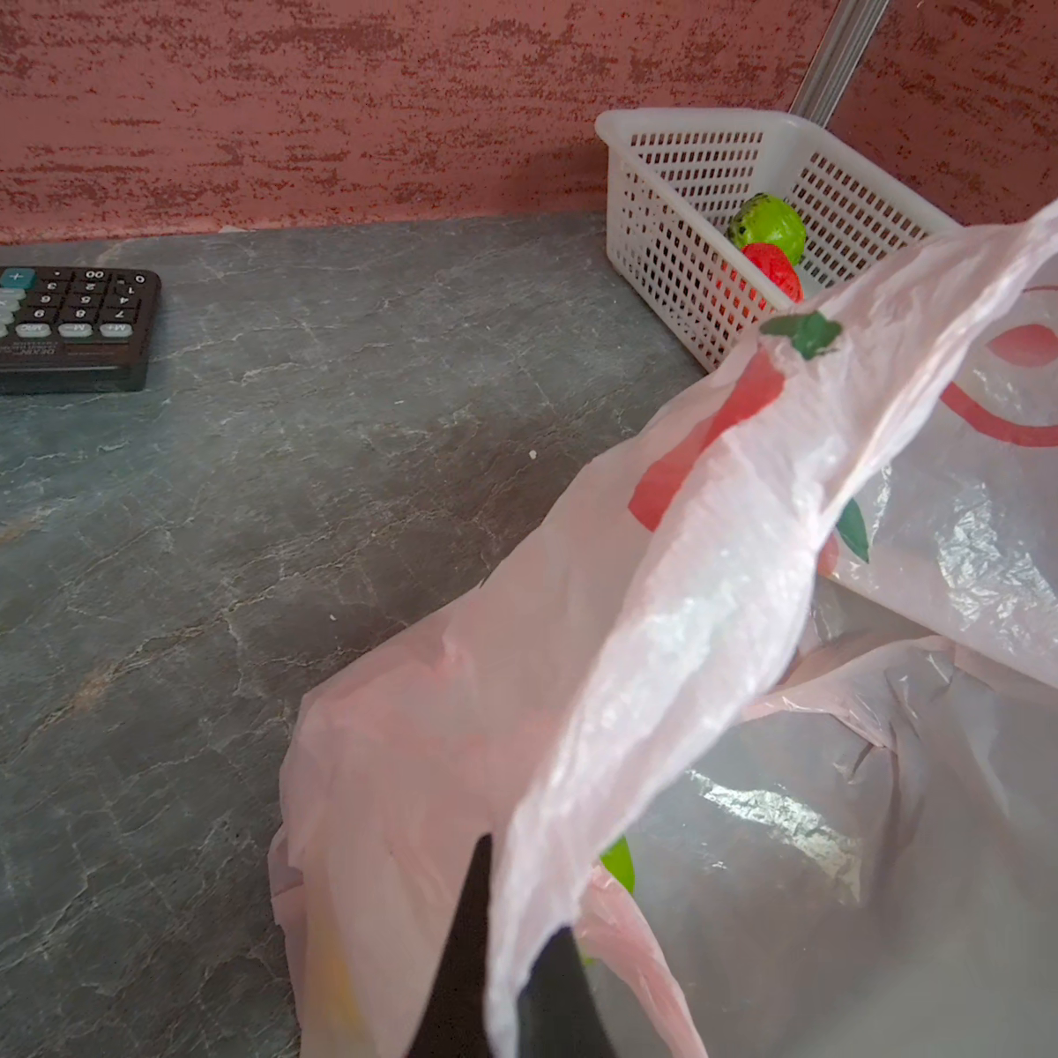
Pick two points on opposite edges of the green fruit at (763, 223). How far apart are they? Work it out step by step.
True size ≈ 6.5 cm
Endpoints: (735, 215), (806, 237)
Apparent size = √((806 - 735)² + (237 - 215)²) = 74 px
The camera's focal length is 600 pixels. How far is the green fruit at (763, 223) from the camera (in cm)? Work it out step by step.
Depth = focal length × true size / apparent size = 600 × 6.5 / 74 = 52.7 cm
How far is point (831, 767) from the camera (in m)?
0.299
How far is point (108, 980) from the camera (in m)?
0.215
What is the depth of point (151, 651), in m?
0.285
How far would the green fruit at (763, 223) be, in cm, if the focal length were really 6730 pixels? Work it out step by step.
Depth = focal length × true size / apparent size = 6730 × 6.5 / 74 = 591.1 cm
